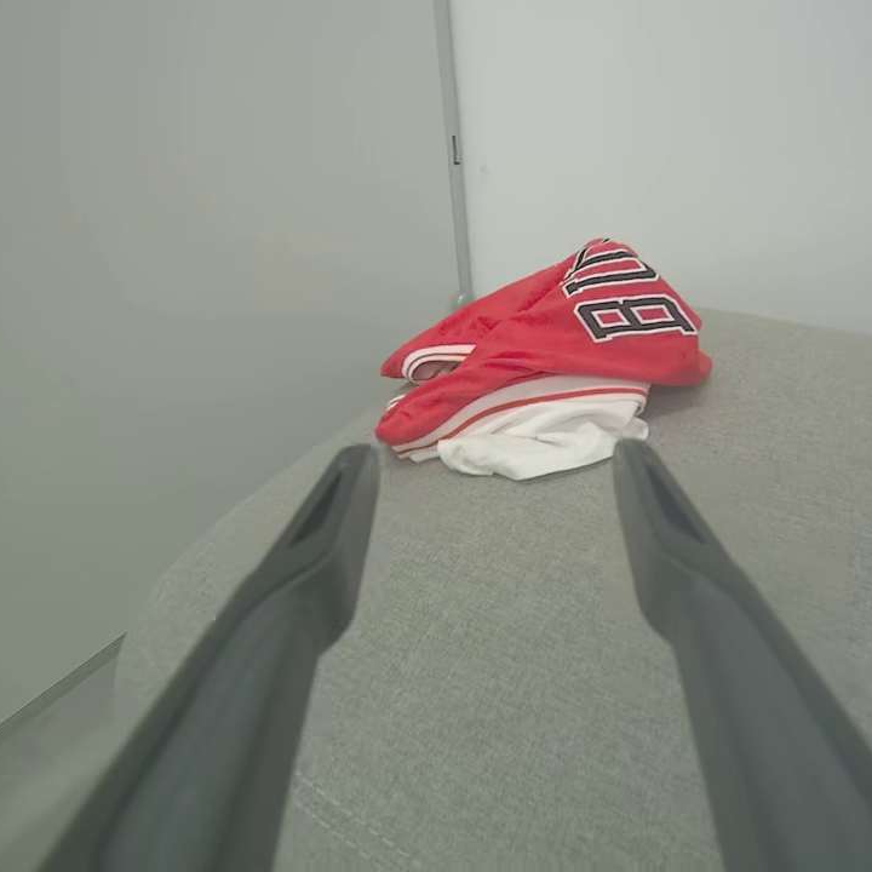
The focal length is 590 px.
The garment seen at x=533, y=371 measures 19.8 cm across.
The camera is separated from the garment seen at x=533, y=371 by 35.2 cm.
